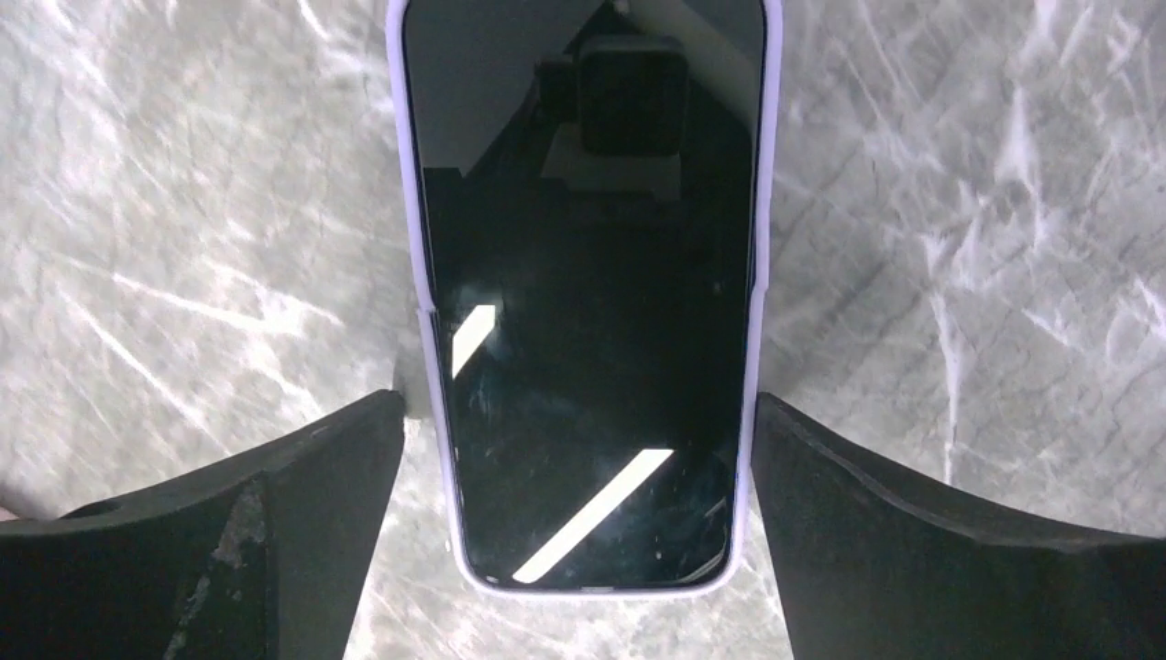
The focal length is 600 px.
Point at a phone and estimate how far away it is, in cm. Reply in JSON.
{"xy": [585, 106], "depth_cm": 11.9}
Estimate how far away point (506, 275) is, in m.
0.131
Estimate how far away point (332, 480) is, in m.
0.110
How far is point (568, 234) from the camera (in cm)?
12.8
